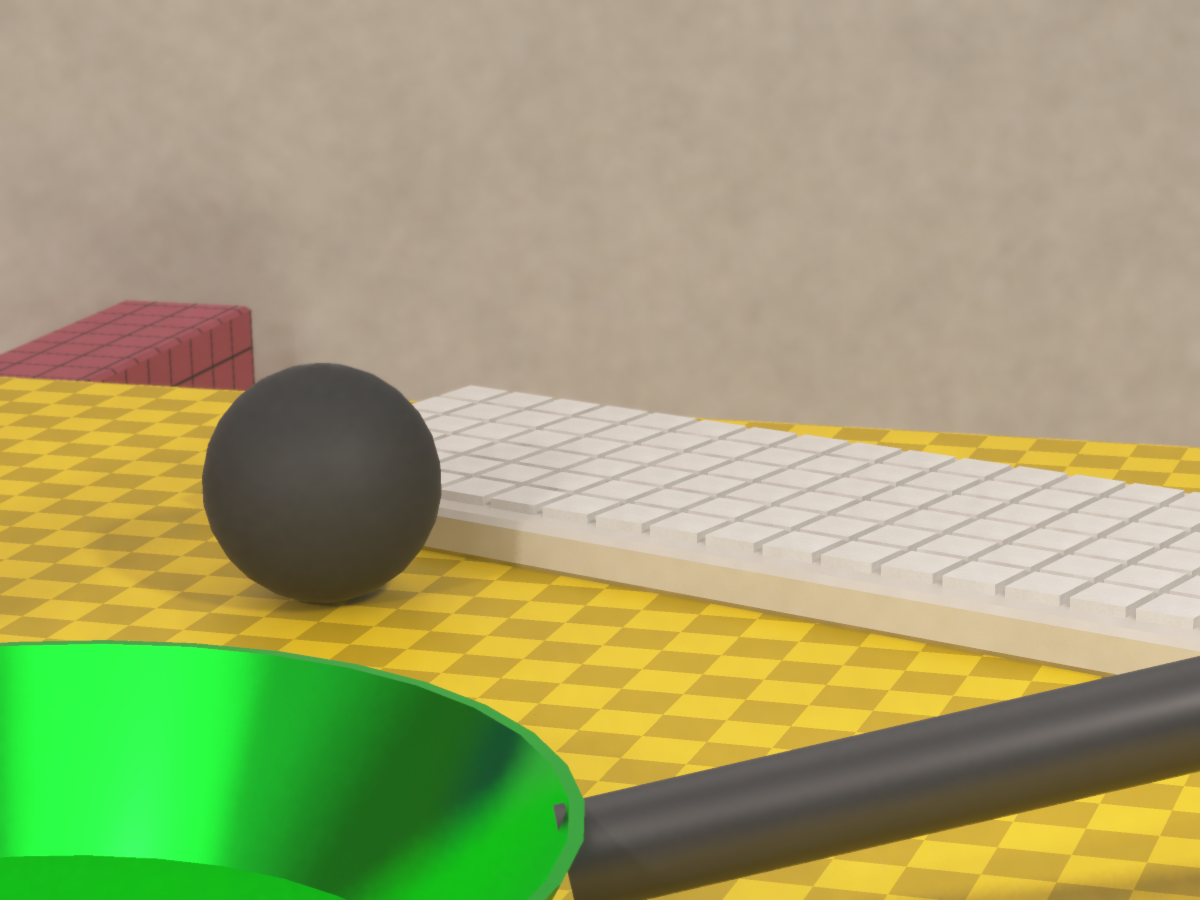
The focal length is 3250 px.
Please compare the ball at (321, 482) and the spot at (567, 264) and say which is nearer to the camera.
The ball at (321, 482).
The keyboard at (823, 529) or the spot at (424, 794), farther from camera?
The keyboard at (823, 529).
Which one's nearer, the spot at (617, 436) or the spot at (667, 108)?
The spot at (617, 436).
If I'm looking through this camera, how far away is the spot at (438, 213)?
3.01 metres.
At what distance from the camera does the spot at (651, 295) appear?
3.03 metres.
